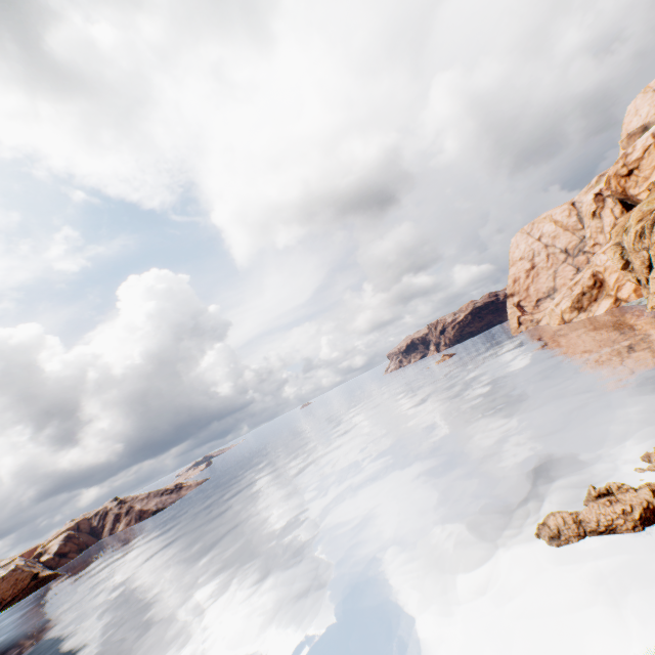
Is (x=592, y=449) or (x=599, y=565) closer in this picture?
(x=599, y=565)

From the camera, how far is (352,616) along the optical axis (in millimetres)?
18719

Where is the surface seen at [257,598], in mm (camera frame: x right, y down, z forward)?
(-5525, 21336, 25812)

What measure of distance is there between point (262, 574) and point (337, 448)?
120ft

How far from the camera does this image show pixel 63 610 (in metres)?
50.2

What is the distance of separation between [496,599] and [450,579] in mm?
2956

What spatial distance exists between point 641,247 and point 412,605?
2426 inches

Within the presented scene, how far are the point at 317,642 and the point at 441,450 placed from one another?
22.8 meters

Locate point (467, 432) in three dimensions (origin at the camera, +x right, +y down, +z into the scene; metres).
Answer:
(16.18, 12.15, 37.94)

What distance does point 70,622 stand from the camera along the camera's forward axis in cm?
4306

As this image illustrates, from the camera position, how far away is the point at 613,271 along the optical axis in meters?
64.5

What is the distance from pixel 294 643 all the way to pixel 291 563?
9796 millimetres

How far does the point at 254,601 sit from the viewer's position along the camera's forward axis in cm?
2559

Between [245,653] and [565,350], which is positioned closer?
[245,653]

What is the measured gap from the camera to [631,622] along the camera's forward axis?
11672 mm

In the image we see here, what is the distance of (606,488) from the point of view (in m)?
17.3

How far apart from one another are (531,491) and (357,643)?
13.9 m

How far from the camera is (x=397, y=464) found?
39.3 meters

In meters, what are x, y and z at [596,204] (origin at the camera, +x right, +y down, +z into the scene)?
(59.88, -27.49, 73.00)

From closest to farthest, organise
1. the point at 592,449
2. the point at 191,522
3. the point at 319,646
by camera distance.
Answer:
the point at 319,646 → the point at 592,449 → the point at 191,522

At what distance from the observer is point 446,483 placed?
28500 mm

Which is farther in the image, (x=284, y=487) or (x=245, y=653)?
(x=284, y=487)

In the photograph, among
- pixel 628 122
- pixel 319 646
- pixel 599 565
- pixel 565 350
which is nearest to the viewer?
pixel 599 565
